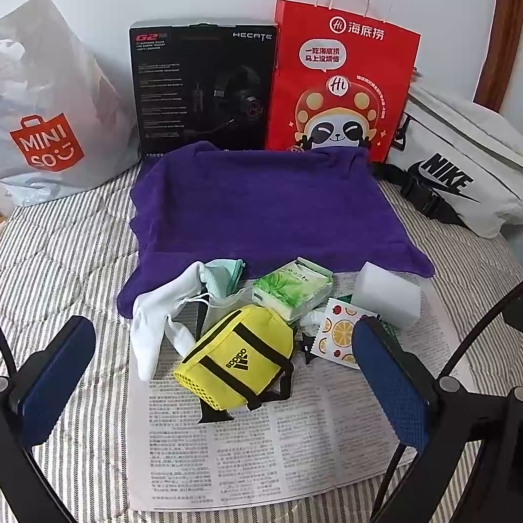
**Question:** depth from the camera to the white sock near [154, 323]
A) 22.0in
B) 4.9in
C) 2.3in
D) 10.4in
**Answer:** D) 10.4in

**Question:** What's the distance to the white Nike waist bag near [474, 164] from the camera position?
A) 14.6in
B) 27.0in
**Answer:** A) 14.6in

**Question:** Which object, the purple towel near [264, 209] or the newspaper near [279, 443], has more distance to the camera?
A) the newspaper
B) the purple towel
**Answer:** B) the purple towel

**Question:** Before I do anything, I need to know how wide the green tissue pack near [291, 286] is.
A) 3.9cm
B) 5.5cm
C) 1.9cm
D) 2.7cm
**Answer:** B) 5.5cm

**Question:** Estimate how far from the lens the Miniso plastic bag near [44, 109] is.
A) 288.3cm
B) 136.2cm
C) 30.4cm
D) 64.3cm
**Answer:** C) 30.4cm

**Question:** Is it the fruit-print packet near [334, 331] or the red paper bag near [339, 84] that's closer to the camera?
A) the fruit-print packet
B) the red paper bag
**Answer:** A) the fruit-print packet

